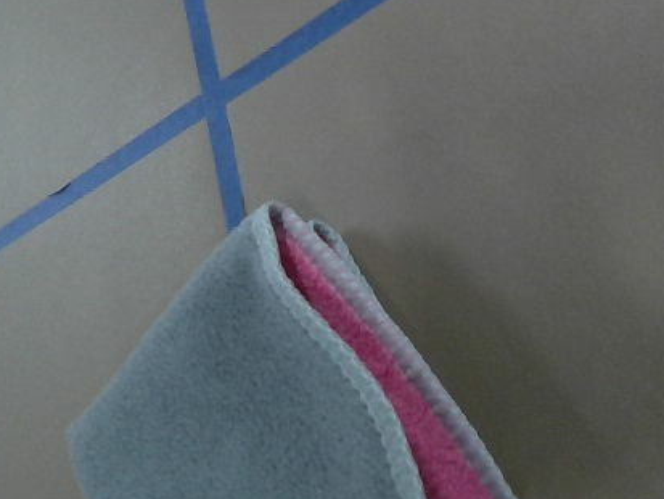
For the spot at column 405, row 247 versus the spot at column 81, row 113, closer to the camera is the spot at column 405, row 247.
For the spot at column 206, row 78 versus the spot at column 557, row 290, closer to the camera is the spot at column 557, row 290.
For the spot at column 209, row 371 versus the spot at column 40, row 65, closer to the camera is the spot at column 209, row 371.
The distance between the camera and the spot at column 349, row 395 comes out to 0.204 meters.
The straight-line distance between the spot at column 40, row 65 and the spot at column 209, row 371 is 0.199 meters.
